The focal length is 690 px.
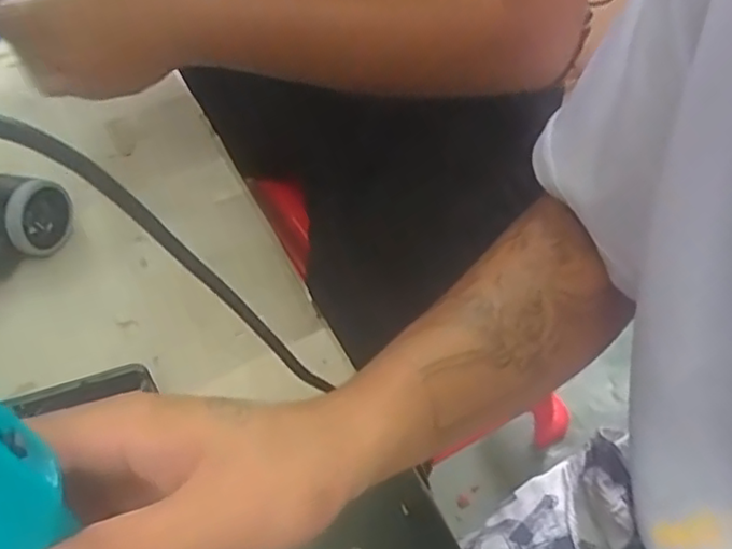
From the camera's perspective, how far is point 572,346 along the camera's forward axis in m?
0.37

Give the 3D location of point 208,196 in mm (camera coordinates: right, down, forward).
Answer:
(-131, -65, 569)

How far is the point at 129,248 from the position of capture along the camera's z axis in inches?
21.69

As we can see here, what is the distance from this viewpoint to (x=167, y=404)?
0.24 metres

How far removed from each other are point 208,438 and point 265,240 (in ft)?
1.05

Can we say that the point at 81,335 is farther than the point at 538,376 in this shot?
Yes

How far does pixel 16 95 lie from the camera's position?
801 mm

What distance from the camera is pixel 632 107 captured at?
333 millimetres

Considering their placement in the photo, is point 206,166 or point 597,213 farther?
point 206,166

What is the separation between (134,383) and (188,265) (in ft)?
0.68

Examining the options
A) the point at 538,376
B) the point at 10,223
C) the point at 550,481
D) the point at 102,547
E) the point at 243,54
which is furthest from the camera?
the point at 550,481

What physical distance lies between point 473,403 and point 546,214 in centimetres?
13.2

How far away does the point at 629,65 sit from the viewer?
1.121 feet

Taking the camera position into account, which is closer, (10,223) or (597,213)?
(597,213)

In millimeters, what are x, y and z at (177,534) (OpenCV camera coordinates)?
(-57, 79, 208)

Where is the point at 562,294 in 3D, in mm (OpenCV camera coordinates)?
(105, 11, 372)

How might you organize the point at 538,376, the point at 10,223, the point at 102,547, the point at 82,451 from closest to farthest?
the point at 102,547, the point at 82,451, the point at 538,376, the point at 10,223

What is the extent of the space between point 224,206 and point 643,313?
34.9 centimetres

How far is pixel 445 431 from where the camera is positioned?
1.031ft

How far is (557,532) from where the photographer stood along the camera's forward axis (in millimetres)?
531

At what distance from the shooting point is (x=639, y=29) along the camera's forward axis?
331 millimetres

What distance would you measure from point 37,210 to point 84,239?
42mm
